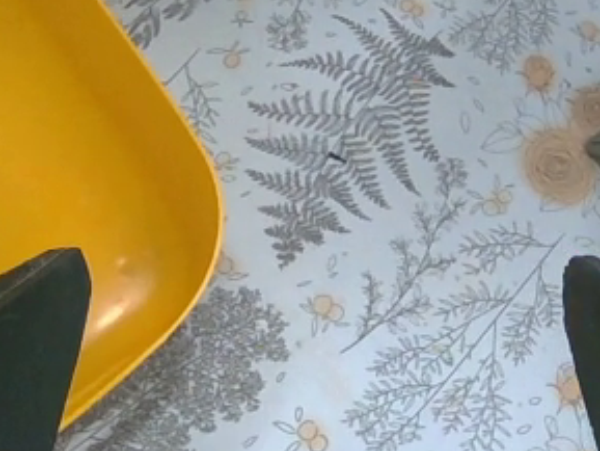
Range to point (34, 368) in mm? 128
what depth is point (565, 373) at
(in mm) 417
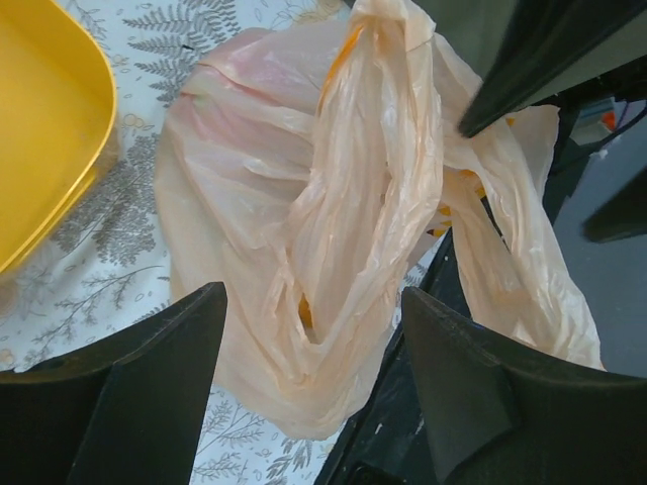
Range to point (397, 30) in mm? 149
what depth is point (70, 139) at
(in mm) 320
